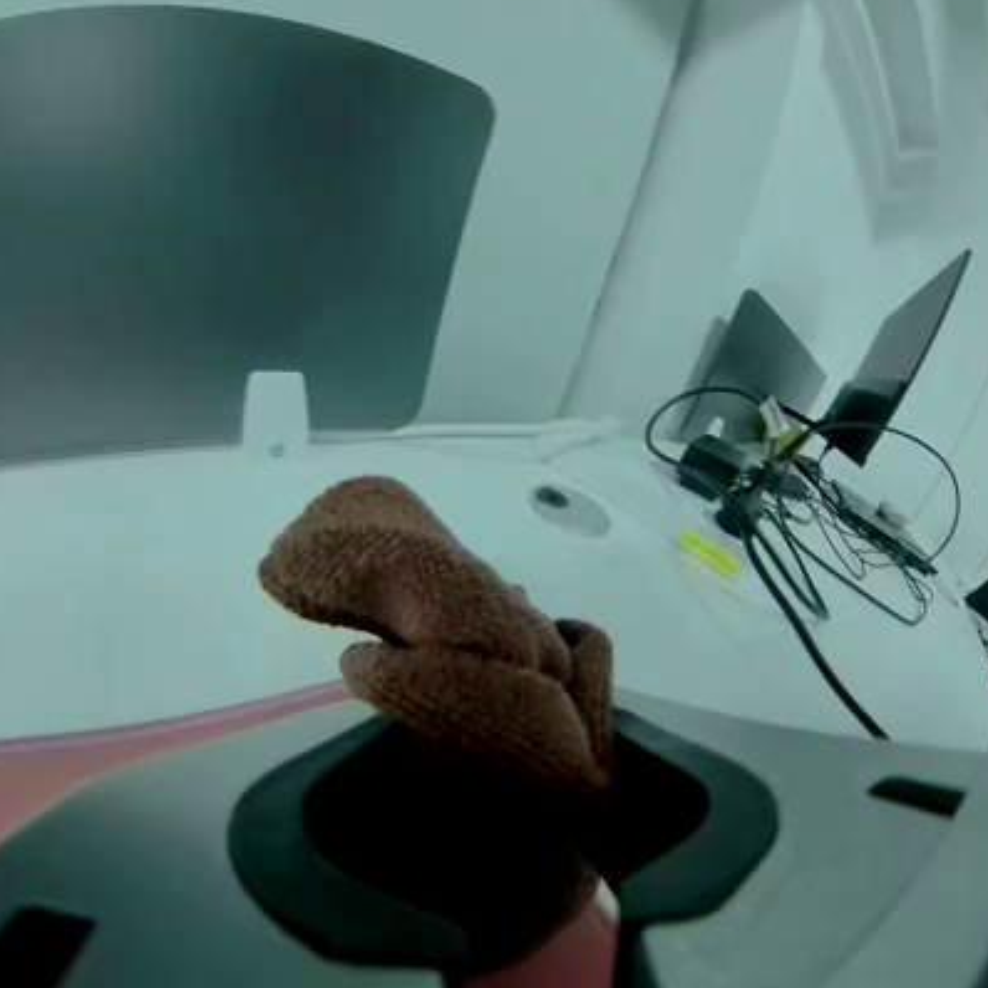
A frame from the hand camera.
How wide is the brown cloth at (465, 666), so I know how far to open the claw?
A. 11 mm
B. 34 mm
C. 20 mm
B
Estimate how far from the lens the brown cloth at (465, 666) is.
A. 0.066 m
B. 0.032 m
A
